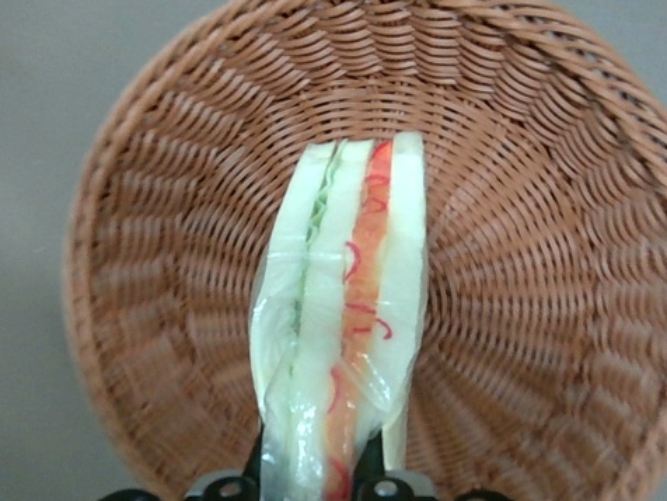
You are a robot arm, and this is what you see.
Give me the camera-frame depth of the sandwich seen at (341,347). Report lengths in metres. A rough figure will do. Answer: 0.15 meters
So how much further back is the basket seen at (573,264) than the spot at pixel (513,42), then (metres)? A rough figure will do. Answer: 0.04 meters
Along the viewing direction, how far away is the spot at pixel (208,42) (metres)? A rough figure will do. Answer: 0.24 meters
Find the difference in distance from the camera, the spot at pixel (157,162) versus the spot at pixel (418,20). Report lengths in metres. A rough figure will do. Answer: 0.04 meters
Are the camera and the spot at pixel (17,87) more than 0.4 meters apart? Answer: no
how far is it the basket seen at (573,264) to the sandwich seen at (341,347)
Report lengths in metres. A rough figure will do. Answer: 0.16 meters
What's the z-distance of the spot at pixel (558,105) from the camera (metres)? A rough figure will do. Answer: 0.23 meters
